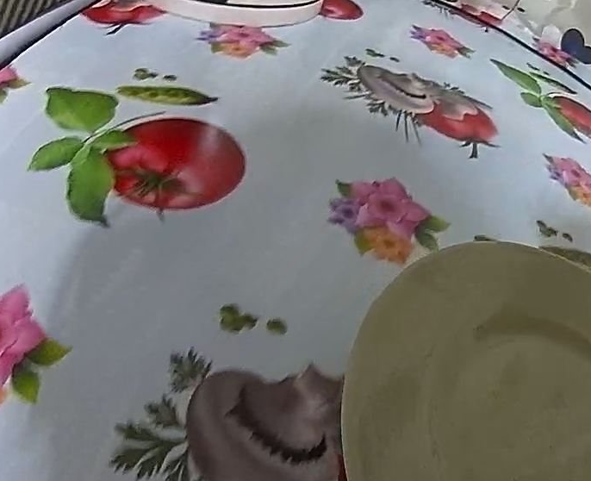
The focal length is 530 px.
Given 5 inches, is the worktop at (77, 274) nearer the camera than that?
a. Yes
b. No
b. No
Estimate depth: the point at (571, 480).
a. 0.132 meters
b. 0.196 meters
a. 0.132 meters
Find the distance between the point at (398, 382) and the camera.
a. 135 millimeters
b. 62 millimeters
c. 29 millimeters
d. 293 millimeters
a. 135 millimeters
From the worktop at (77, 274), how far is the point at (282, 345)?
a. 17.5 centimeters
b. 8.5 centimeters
b. 8.5 centimeters
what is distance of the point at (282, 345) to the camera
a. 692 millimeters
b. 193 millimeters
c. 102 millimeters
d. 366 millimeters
b. 193 millimeters
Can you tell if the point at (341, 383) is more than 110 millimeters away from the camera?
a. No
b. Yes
b. Yes
